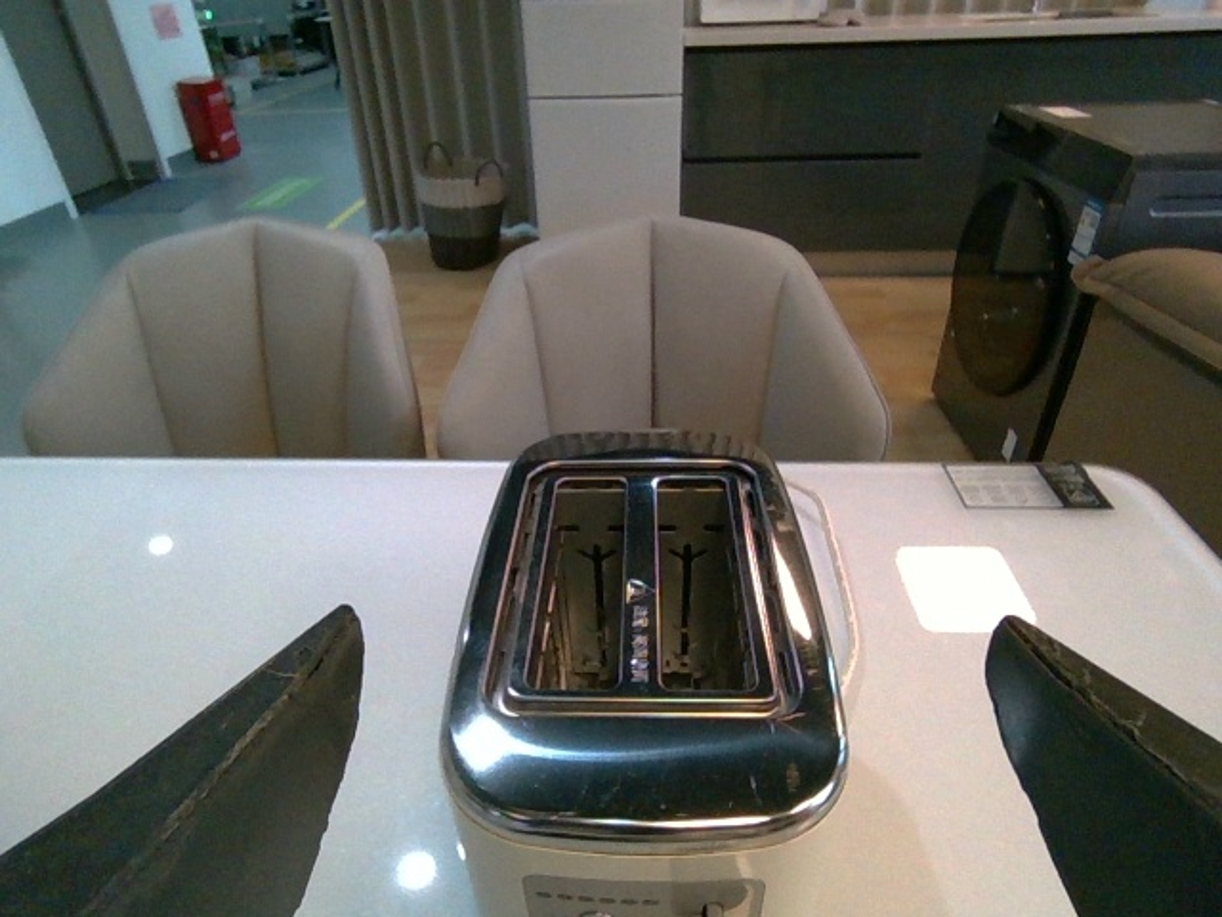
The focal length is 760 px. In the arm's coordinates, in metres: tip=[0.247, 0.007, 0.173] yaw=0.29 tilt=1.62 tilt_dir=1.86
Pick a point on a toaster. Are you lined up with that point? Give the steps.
Toaster: pixel (642, 631)
Spot straight below the gripper: below the picture
Error right in the picture ≈ 0.000 m
Error up in the picture ≈ 0.166 m
Picture right, in the arm's axes = (cos(yaw), sin(yaw)) = (cos(0.29), sin(0.29)) = (0.958, 0.286)
Picture up, in the arm's axes = (-sin(yaw), cos(yaw)) = (-0.286, 0.958)
Move = error right × picture right + error up × picture up = 0.000 × (0.958, 0.286) + 0.166 × (-0.286, 0.958) = (-0.047, 0.159) m
Goal = tip + move = (0.247, 0.007) + (-0.047, 0.159) = (0.200, 0.166) m
Length of the move = √((-0.047)² + 0.159²) = 0.166 m
Lined up (within 0.02 m)? 0.166 ≥ 0.02, so no
